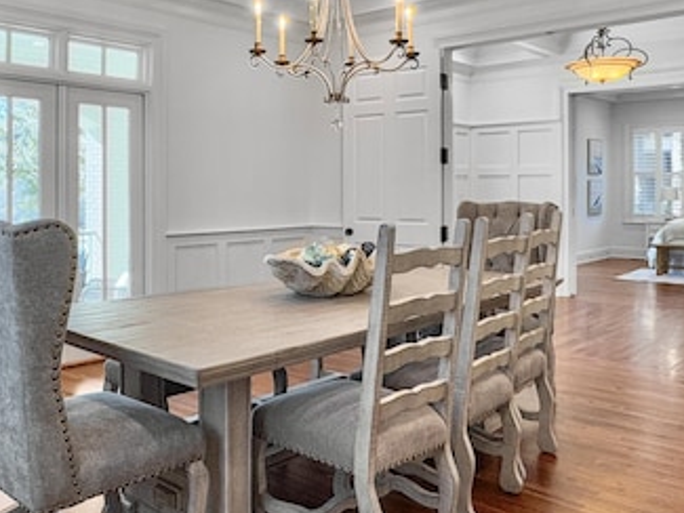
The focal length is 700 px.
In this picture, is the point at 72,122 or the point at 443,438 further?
the point at 72,122

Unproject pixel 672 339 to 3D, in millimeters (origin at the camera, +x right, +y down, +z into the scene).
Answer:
(2497, 609, 5867)

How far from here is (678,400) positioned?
13.8 feet

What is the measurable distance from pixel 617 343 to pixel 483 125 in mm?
4150

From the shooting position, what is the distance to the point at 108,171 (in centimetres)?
467

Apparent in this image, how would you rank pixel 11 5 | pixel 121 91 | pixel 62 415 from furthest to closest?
1. pixel 121 91
2. pixel 11 5
3. pixel 62 415

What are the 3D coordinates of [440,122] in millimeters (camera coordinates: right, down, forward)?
(749, -1050, 5538)

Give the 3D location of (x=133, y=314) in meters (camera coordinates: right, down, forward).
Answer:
(-0.78, 0.21, 2.58)

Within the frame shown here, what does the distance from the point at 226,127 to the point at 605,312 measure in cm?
406

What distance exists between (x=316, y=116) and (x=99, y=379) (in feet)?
10.1

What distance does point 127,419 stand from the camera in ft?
6.54

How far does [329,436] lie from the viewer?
2.20 metres

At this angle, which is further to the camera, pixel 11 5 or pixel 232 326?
pixel 11 5

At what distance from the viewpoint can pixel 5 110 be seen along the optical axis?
13.4 feet

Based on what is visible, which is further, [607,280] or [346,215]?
[607,280]

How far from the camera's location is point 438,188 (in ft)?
18.3

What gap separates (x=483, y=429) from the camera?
10.2 ft

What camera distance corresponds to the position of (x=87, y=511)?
256 centimetres

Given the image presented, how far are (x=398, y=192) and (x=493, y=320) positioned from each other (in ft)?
11.0

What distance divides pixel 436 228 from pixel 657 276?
518 cm

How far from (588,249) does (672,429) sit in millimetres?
7724

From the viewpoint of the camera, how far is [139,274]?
491cm

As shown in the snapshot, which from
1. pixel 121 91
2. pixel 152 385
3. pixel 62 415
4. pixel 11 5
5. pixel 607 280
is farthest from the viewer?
pixel 607 280
